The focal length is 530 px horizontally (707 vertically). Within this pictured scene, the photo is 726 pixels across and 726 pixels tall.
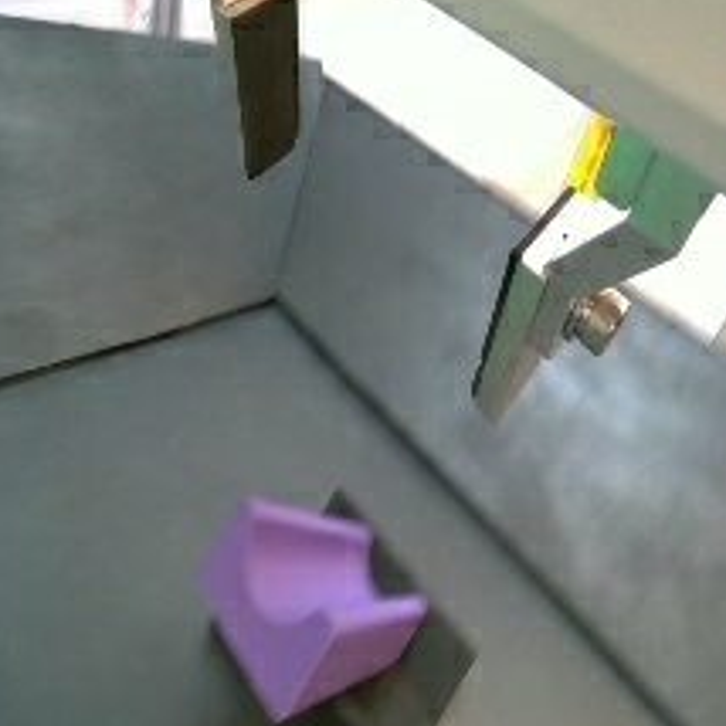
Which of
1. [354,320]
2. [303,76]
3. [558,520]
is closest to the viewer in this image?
[558,520]

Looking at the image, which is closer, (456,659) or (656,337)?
(456,659)

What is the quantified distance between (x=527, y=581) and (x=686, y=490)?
0.433 ft

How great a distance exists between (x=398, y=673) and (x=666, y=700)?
20.2 cm

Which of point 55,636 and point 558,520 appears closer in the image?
point 55,636

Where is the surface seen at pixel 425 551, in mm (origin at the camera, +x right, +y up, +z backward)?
(48, -109, -414)

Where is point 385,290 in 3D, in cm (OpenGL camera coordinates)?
(2.1, 5.5, -53.3)

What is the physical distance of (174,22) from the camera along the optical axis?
919 millimetres

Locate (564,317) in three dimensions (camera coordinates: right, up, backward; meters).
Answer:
(0.039, 0.007, -0.105)

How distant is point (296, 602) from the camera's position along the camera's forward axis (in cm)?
24.0

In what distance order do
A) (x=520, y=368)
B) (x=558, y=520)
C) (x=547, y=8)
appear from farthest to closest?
(x=558, y=520), (x=520, y=368), (x=547, y=8)

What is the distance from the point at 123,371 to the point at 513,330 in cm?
39.1

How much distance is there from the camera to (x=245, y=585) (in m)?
0.212

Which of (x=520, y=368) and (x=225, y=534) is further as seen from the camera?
(x=225, y=534)

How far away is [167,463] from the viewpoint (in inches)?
15.14

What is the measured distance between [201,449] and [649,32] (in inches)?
15.22

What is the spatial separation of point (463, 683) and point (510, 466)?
151 mm

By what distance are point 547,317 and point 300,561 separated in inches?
7.26

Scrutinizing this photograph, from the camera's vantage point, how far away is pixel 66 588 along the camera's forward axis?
30.0 centimetres

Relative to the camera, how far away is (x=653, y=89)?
6.2 cm

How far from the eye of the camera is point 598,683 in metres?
0.386

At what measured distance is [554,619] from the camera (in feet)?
1.350

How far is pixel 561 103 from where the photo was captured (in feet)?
1.825
